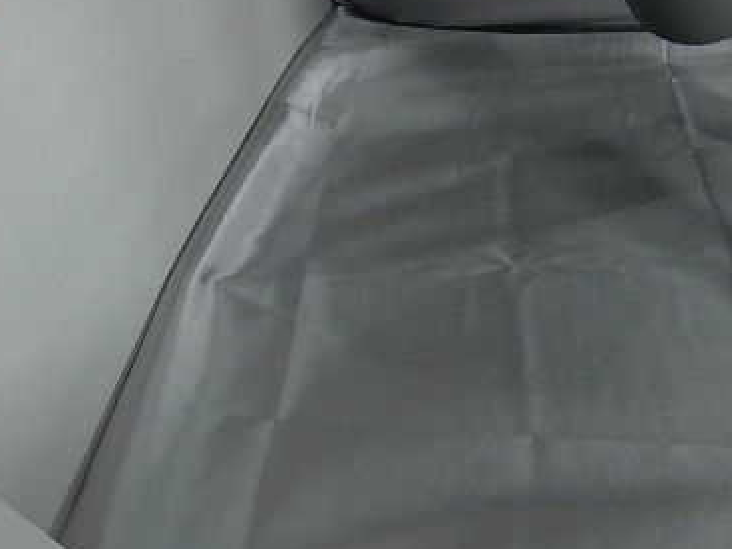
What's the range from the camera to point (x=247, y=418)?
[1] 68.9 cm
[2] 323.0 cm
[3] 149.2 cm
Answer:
1
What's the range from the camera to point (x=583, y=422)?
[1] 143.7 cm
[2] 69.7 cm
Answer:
2
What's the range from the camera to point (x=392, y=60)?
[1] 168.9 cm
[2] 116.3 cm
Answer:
2
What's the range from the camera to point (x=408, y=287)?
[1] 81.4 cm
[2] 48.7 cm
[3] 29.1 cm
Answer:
1
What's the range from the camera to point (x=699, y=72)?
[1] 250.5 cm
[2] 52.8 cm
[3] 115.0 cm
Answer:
3
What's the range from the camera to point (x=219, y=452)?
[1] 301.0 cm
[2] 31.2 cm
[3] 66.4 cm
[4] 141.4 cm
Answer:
3
